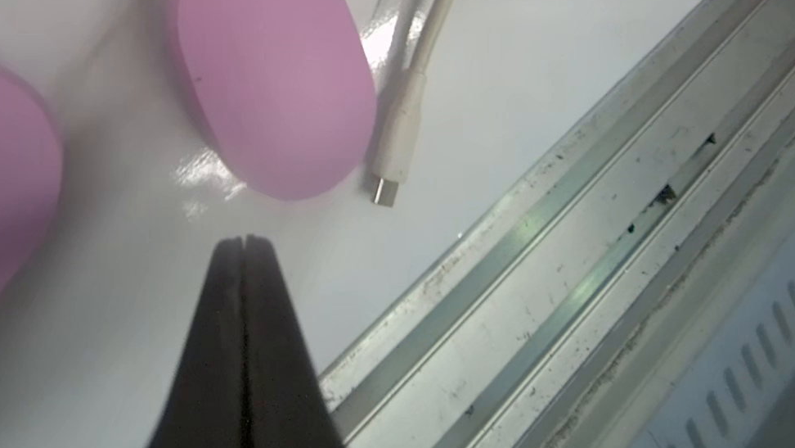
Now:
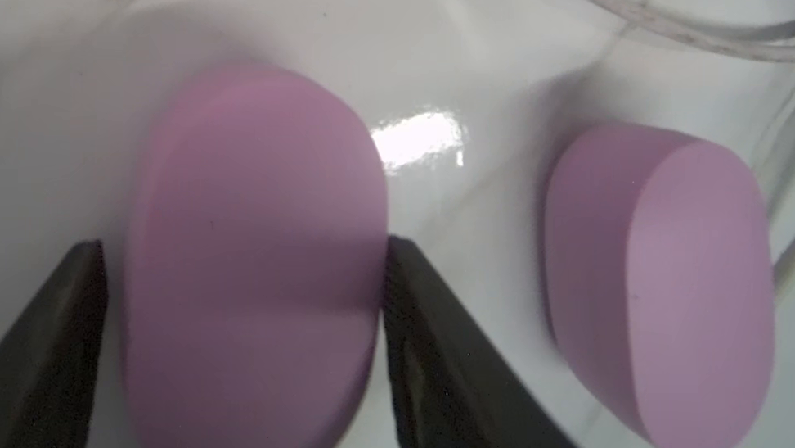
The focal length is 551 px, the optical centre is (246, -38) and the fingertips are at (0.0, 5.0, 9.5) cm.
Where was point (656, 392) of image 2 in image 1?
[247, 153]
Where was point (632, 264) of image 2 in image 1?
[187, 53]
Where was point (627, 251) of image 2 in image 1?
[180, 43]
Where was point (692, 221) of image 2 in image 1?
out of view
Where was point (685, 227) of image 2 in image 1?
[235, 5]
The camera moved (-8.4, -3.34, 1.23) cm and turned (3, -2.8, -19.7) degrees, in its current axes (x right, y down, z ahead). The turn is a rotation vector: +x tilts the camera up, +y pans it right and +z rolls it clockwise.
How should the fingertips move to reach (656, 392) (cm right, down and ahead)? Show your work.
Same point in image 1: (247, 153)
Lens distortion: small
Without the rotation = (247, 153) rotated by (-3, 2.8, 19.7) degrees = (203, 179)
Disparity in x = 203 − 656 = -453 px
Pixels from centre = 203 − 246 = -43 px
Depth = (focal length × move right − pixels from centre × move ahead) ÷ disparity = (551 × (-8.4) − (-43) × 1.23) ÷ (-453) = (-4628.4 − (-52.89)) ÷ (-453) = -4575.51 ÷ (-453) = 10.1 cm
Right of the camera ≈ 7.5 cm
Down from the camera ≈ 7.4 cm
Offset = (right, down, depth) − fingertips = (7.5, 7.4, 10.1) − (0.0, 5.0, 9.5) = (7.5, 2.4, 0.6) cm
Would the fingertips close on that exact spot? no
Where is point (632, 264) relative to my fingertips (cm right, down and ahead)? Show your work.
Same point in image 1: (187, 53)
Lens distortion: small
Without the rotation = (187, 53) rotated by (-3, 2.8, 19.7) degrees = (181, 61)
Disparity in x = 181 − 632 = -451 px
Pixels from centre = 181 − 246 = -65 px
Depth = (focal length × move right − pixels from centre × move ahead) ÷ disparity = (551 × (-8.4) − (-65) × 1.23) ÷ (-451) = (-4628.4 − (-79.95)) ÷ (-451) = -4548.45 ÷ (-451) = 10.1 cm
Right of the camera ≈ 7.1 cm
Down from the camera ≈ 5.2 cm
Offset = (right, down, depth) − fingertips = (7.1, 5.2, 10.1) − (0.0, 5.0, 9.5) = (7.1, 0.2, 0.6) cm
Would the fingertips close on that exact spot? no
